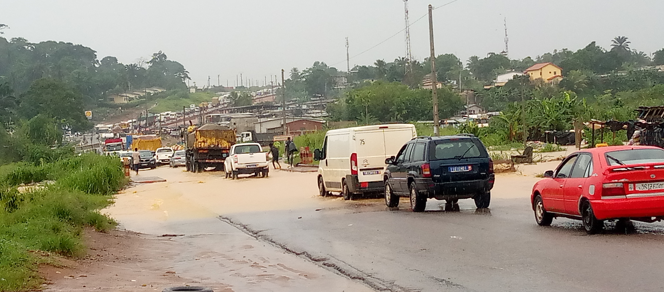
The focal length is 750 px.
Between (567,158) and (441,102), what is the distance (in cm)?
6357

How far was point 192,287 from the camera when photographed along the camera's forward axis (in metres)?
7.08

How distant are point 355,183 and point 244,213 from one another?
3.12 m

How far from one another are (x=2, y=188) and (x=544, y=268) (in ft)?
45.7

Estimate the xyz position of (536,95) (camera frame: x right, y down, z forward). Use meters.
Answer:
(20.76, -5.12, 75.75)

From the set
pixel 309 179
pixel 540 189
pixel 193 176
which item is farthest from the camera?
pixel 193 176

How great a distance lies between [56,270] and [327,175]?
13703 mm

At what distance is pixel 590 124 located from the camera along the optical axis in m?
31.8

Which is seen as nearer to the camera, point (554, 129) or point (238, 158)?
point (238, 158)

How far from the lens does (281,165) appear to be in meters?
50.0

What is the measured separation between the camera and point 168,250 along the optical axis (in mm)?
12805

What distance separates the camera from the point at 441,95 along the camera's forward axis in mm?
76312

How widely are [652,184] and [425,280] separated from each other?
4403 mm

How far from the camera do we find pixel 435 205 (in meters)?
18.1

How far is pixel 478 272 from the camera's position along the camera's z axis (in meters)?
8.76

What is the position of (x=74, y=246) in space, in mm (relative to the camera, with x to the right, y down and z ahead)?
(-3691, 1433, 10672)

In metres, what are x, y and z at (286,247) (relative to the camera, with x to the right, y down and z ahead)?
(-0.77, 1.69, 12.49)

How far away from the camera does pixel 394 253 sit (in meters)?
10.8

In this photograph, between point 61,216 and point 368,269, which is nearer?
point 368,269

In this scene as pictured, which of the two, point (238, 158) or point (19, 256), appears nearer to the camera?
point (19, 256)

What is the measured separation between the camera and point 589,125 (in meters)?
36.9

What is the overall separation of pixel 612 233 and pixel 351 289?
16.2ft

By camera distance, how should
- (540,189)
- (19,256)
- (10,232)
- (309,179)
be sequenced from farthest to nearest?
(309,179) > (540,189) > (10,232) > (19,256)
